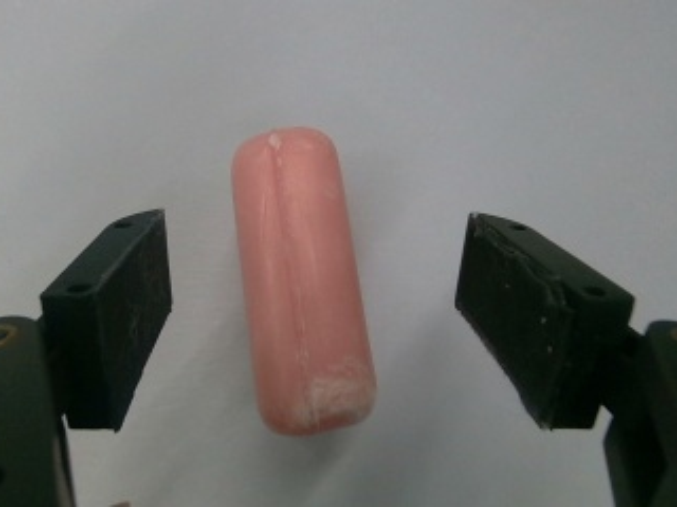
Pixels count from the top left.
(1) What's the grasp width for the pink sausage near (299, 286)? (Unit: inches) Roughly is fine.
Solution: That'd be about 1 in.
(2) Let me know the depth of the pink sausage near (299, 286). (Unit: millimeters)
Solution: 112 mm or so.
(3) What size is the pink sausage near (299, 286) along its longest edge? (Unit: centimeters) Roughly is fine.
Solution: About 8 cm, I think.
